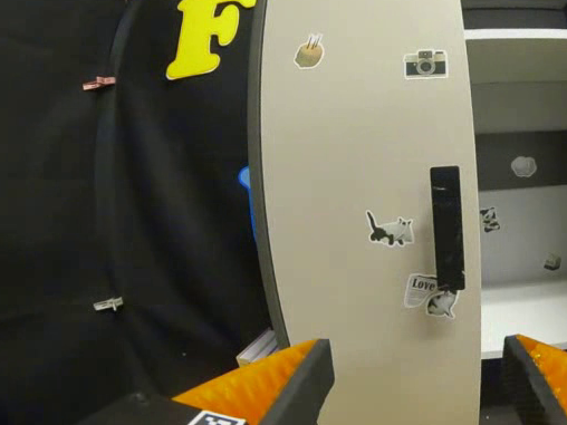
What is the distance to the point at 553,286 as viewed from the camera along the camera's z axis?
530 mm

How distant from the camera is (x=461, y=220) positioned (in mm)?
326

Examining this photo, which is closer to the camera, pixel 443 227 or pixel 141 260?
pixel 443 227

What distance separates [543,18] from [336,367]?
2.645 ft

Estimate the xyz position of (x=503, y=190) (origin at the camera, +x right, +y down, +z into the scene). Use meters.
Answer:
(0.406, -0.043, 0.582)

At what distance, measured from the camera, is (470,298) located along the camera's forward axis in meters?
0.370

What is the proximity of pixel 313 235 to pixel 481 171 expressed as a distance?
0.382m

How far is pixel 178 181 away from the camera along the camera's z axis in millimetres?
984

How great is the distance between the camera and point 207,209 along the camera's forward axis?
0.977m

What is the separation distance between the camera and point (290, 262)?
0.456 m

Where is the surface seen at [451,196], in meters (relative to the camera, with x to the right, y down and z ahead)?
(0.163, -0.016, 0.327)

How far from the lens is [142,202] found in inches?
40.18

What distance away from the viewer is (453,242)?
0.333 m

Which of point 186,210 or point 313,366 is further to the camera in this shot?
point 186,210

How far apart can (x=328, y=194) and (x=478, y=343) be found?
0.919 ft

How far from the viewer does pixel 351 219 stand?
1.356 ft

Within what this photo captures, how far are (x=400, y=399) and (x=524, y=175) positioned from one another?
1.661ft

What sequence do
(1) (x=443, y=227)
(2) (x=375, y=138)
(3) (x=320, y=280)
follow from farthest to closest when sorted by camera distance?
(3) (x=320, y=280) → (2) (x=375, y=138) → (1) (x=443, y=227)

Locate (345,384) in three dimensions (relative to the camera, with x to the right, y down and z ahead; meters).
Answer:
(0.065, 0.285, 0.472)

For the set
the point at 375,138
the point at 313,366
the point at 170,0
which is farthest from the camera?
the point at 170,0

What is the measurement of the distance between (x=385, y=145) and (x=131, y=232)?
894 millimetres

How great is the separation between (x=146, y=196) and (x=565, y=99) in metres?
1.079
